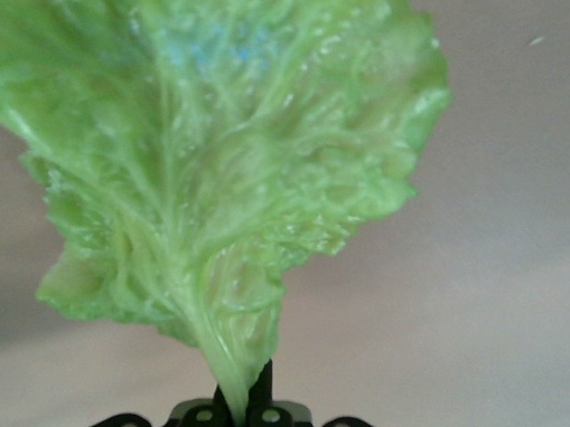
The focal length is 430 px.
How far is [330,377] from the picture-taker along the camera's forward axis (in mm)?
261

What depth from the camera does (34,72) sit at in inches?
3.93

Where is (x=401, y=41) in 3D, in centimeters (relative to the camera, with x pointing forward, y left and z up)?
(11.8, -3.1, 4.6)

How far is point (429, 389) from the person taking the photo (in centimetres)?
29.4

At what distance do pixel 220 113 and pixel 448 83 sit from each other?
0.08 m

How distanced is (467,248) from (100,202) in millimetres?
160

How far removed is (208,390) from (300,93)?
19.7 centimetres

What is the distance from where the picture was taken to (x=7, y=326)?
0.19 metres

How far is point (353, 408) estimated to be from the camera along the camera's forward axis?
294mm

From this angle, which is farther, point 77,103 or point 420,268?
point 420,268

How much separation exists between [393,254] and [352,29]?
111 mm

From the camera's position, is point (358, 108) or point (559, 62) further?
point (559, 62)

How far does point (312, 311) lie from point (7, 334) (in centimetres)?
14.1

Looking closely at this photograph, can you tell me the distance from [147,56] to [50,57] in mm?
22

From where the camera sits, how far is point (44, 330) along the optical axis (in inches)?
7.54

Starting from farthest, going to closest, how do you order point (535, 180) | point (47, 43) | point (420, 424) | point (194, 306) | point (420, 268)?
point (420, 424), point (420, 268), point (535, 180), point (194, 306), point (47, 43)

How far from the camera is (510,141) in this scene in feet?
0.54

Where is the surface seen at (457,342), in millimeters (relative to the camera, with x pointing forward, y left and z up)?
(257, -103, -77)

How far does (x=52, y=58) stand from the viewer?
100 millimetres

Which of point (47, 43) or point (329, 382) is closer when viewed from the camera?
point (47, 43)

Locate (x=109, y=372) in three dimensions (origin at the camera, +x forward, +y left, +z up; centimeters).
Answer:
(22.1, 9.2, -8.3)

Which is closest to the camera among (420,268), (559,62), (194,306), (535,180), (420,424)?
(194,306)

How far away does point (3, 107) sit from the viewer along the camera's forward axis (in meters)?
0.10
